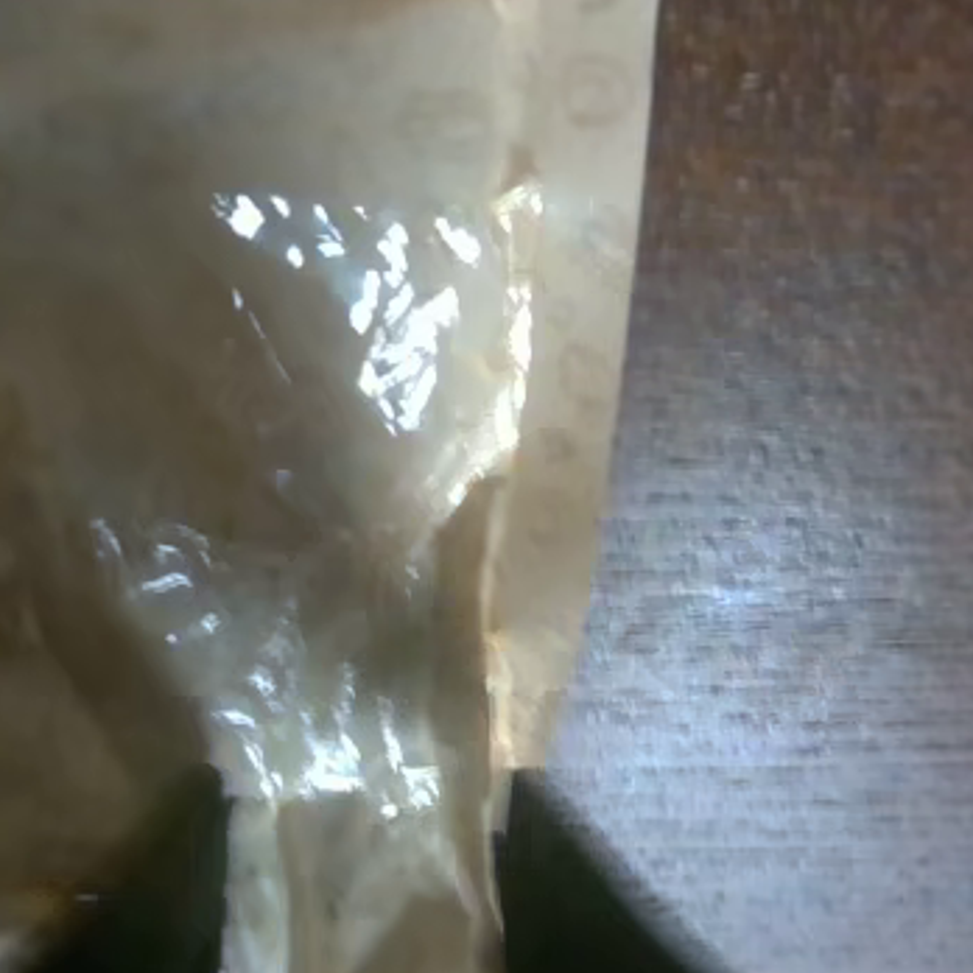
The TCP reaches the packet at (51, 306) after a tool-frame translation of 0.034 m left, 0.047 m up and 0.028 m forward.
